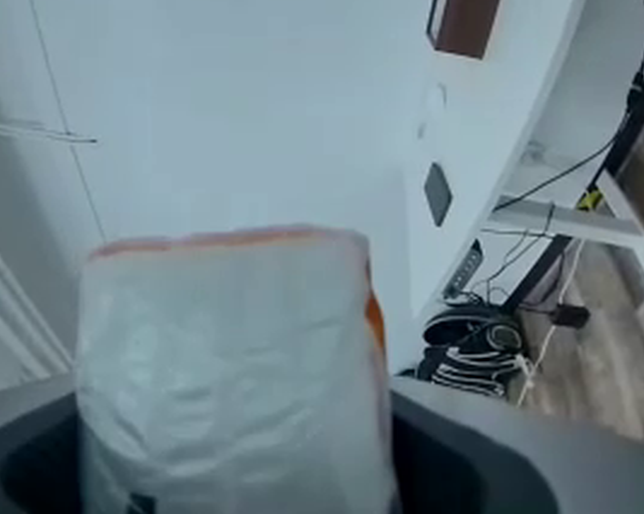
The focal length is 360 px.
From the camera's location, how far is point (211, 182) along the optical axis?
1498mm

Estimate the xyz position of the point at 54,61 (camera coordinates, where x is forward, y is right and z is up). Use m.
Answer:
(1.100, -1.085, 0.797)

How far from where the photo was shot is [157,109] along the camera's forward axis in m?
1.253

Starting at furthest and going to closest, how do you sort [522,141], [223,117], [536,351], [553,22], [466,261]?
[536,351] > [223,117] > [466,261] > [522,141] > [553,22]

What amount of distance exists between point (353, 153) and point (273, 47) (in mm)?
479

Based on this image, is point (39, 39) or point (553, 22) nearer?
point (553, 22)

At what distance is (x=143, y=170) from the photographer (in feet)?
4.893

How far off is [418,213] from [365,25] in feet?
1.926

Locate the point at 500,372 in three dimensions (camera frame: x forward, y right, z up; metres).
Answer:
(1.739, 0.859, -0.559)

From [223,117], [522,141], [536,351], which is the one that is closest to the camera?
[522,141]

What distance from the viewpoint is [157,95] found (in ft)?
3.966

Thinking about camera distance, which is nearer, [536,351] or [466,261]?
[466,261]

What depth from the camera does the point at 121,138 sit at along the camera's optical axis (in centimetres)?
136.8

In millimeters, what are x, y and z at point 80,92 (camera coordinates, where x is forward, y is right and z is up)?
(1211, -1001, 682)

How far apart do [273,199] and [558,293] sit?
131.6cm

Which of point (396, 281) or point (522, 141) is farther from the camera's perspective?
point (396, 281)

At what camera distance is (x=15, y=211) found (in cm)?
184.7

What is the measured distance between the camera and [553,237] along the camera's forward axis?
1.520m

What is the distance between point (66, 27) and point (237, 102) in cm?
76.7

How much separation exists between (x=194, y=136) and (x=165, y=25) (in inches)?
17.83

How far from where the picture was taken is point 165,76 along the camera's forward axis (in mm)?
1145

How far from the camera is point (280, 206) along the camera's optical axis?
1.550 metres

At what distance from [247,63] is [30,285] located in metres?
2.553
